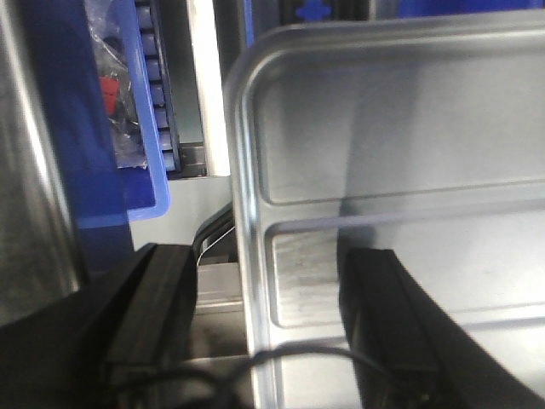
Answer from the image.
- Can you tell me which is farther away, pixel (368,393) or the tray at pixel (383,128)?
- Of pixel (368,393) and the tray at pixel (383,128), the camera is farther from the tray at pixel (383,128).
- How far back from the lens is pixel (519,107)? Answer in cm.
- Measured from the camera, pixel (519,107) is 11.2 centimeters away.
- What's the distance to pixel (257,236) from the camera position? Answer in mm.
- Seen from the camera, pixel (257,236) lies at a depth of 119 millimeters.
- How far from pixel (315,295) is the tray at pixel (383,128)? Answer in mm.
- Measured point to point, the tray at pixel (383,128) and pixel (315,295) are 54 millimeters apart.
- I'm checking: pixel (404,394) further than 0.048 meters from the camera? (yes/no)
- yes
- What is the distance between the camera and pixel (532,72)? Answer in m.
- Looking through the camera, pixel (532,72) is about 0.108 meters away.
